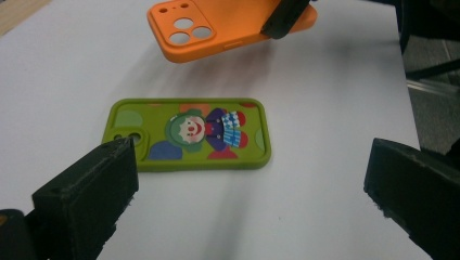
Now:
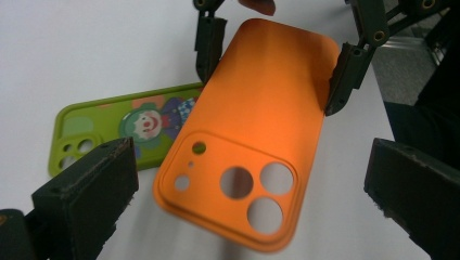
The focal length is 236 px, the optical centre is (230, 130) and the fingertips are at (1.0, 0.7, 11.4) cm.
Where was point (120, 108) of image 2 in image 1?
[169, 110]
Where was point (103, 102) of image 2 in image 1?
[154, 101]
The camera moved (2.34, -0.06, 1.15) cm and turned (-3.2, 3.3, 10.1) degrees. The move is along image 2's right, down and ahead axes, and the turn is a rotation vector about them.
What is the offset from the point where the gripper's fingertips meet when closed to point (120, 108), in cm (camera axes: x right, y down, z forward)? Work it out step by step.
Same point in image 1: (169, 110)
Lens distortion: small
Without the rotation = (169, 110) rotated by (3.2, -3.3, -10.1) degrees = (150, 109)
Parallax in x = 150 - 120 = 30 px
Pixels from centre = 150 - 230 = -80 px
Depth = (focal length · move right - pixels from centre · move ahead) / parallax = (236 · 2.34 - (-80) · 1.15) / 30 = (552.24 - (-92)) / 30 = 644.24 / 30 = 21.5 cm
Right of the camera = (x - centre x) · depth / focal length = (120 - 230) · 21.5 / 236 = -10.0 cm
Down from the camera = (y - centre y) · depth / focal length = (108 - 130) · 21.5 / 236 = -2.0 cm
Offset = (right, down, depth) - fingertips = (-10.0, -2.0, 21.5) - (1.0, 0.7, 11.4) = (-11.0, -2.7, 10.1) cm
Between the fingers? no
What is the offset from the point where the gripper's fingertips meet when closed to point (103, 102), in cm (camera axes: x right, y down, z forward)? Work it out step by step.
Same point in image 1: (154, 101)
Lens distortion: small
Without the rotation = (154, 101) rotated by (3.2, -3.3, -10.1) degrees = (133, 102)
Parallax in x = 133 - 103 = 30 px
Pixels from centre = 133 - 230 = -97 px
Depth = (focal length · move right - pixels from centre · move ahead) / parallax = (236 · 2.34 - (-97) · 1.15) / 30 = (552.24 - (-111.55)) / 30 = 663.79 / 30 = 22.1 cm
Right of the camera = (x - centre x) · depth / focal length = (103 - 230) · 22.1 / 236 = -11.9 cm
Down from the camera = (y - centre y) · depth / focal length = (102 - 130) · 22.1 / 236 = -2.6 cm
Offset = (right, down, depth) - fingertips = (-11.9, -2.6, 22.1) - (1.0, 0.7, 11.4) = (-12.9, -3.3, 10.7) cm
Between the fingers? no
